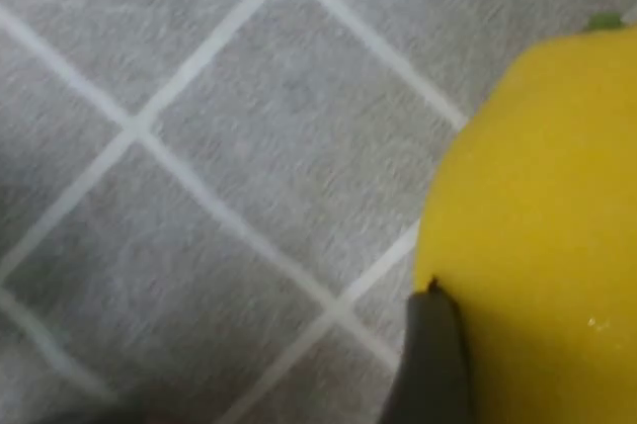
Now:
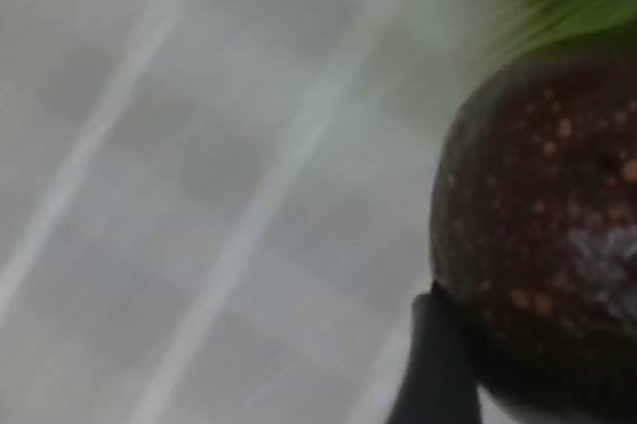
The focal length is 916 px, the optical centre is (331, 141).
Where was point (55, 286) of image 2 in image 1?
[214, 129]
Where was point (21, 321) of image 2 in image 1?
[154, 163]
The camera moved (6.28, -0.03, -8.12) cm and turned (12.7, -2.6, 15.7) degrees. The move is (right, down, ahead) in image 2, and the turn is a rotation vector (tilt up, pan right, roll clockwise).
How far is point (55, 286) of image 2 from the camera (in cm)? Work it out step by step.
In image 1: (214, 129)
Lens distortion: small
Without the rotation = (214, 129) rotated by (-12.7, 2.6, -15.7) degrees = (283, 359)
Parallax in x = 283 - 55 = 228 px
Pixels from centre = 283 - 331 = -48 px
Depth = (focal length * move right - pixels from centre * move ahead) / parallax = (916 * 6.28 - (-48) * (-8.12)) / 228 = (5752.48 - 389.76) / 228 = 5362.72 / 228 = 23.5 cm
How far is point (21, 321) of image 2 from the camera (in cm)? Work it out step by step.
In image 1: (154, 163)
Lens distortion: small
Without the rotation = (154, 163) rotated by (-12.7, 2.6, -15.7) degrees = (232, 411)
Parallax in x = 232 - 21 = 211 px
Pixels from centre = 232 - 331 = -99 px
Depth = (focal length * move right - pixels from centre * move ahead) / parallax = (916 * 6.28 - (-99) * (-8.12)) / 211 = (5752.48 - 803.88) / 211 = 4948.6 / 211 = 23.5 cm
